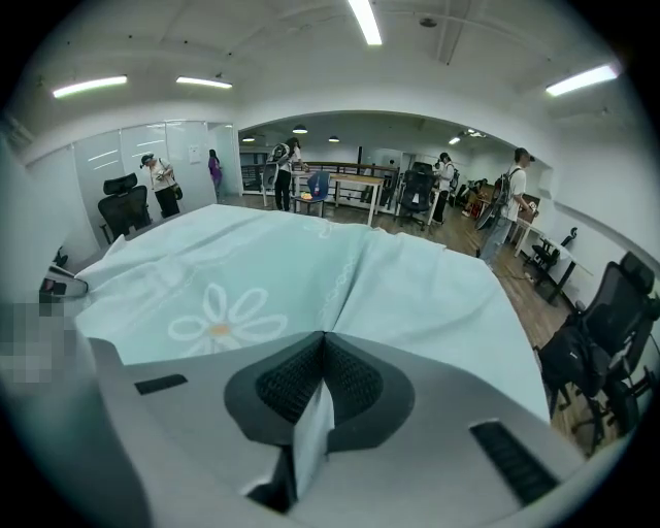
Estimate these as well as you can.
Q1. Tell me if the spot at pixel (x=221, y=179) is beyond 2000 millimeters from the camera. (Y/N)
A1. Y

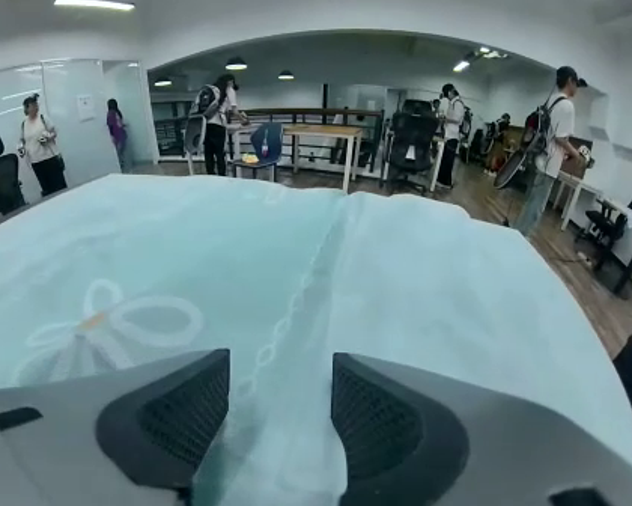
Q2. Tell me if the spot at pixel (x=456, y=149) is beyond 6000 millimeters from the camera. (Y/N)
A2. N

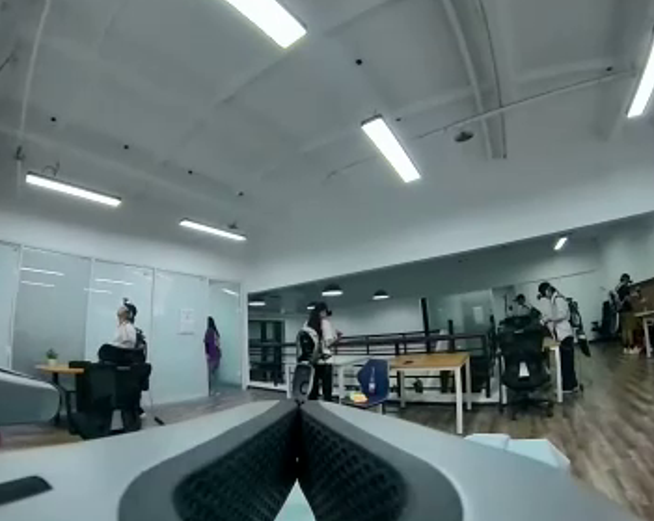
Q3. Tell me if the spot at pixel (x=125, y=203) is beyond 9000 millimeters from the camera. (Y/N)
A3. N

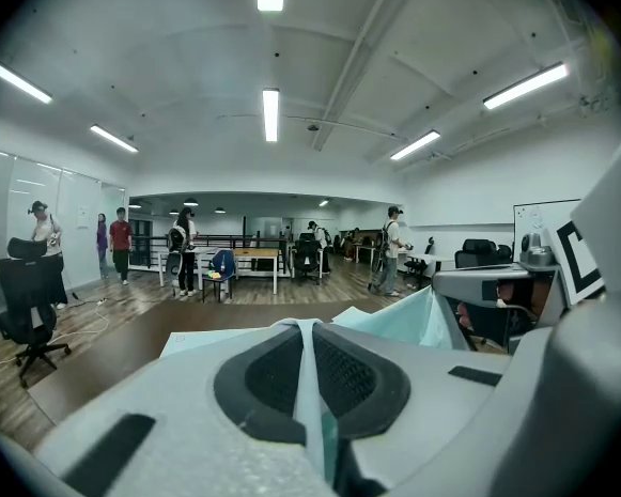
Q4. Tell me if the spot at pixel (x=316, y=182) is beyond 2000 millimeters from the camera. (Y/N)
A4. Y

